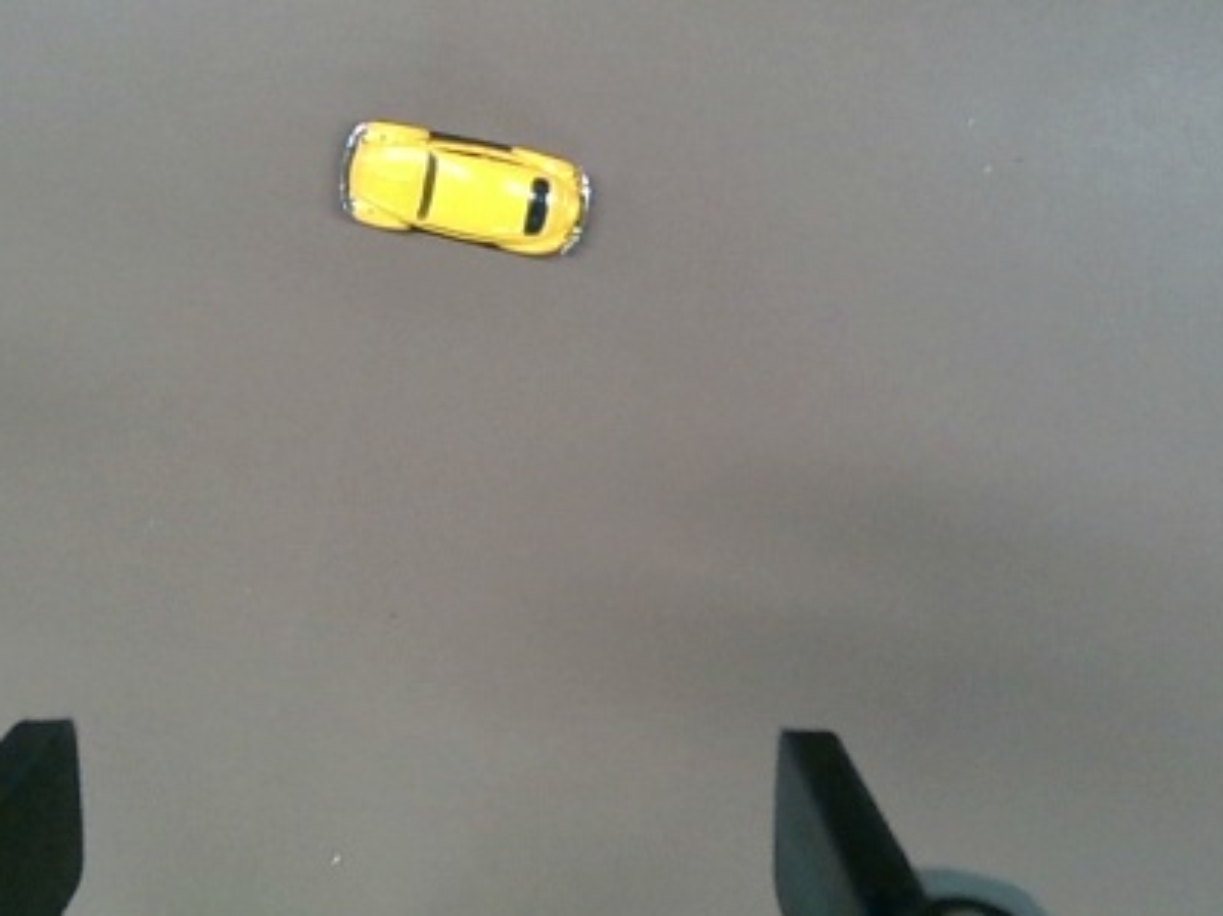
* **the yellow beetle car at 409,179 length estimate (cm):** 11.4
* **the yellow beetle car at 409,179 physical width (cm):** 4.6
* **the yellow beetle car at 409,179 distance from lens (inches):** 20.7
